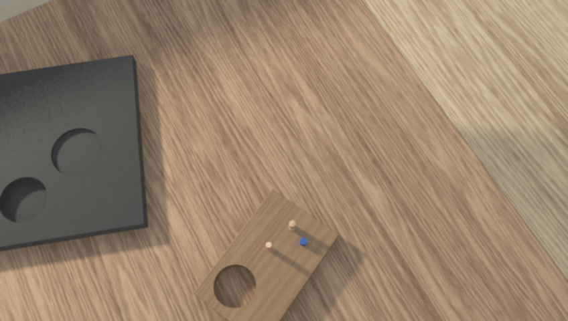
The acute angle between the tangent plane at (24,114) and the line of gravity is 90 degrees.
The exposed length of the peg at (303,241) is 0.7 cm.
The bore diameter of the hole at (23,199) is 4.5 cm.
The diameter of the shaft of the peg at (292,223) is 0.6 cm.
